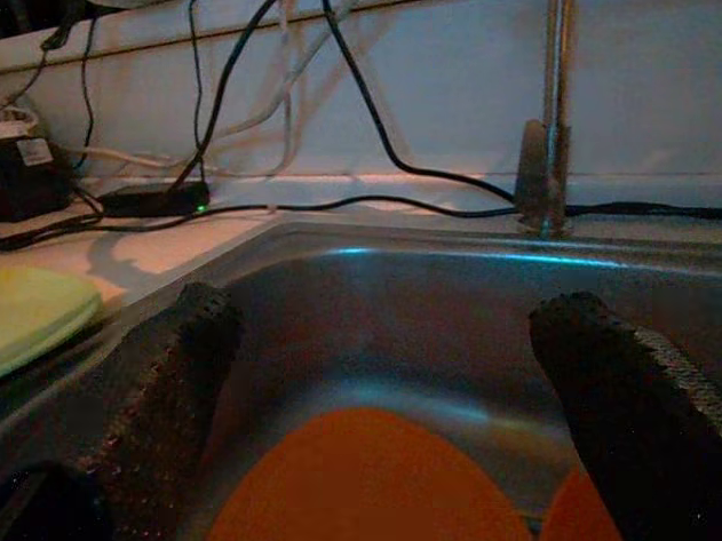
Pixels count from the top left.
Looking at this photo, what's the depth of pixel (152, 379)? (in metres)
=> 0.066 m
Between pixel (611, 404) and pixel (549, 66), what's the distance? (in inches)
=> 13.0 in
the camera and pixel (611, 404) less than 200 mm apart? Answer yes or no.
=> yes
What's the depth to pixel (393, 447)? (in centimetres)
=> 38.7 cm
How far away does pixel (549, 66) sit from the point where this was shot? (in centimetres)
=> 33.9 cm
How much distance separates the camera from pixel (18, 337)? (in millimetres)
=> 298 mm
